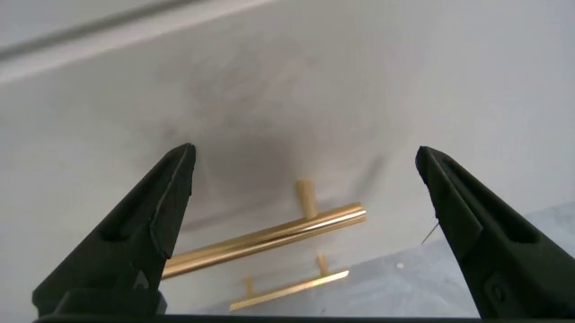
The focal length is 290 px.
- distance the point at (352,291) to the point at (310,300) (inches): 3
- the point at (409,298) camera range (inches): 21
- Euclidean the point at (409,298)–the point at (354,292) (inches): 4
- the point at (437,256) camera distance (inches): 22
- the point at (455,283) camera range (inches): 21
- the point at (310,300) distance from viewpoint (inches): 22
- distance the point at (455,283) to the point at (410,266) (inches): 3
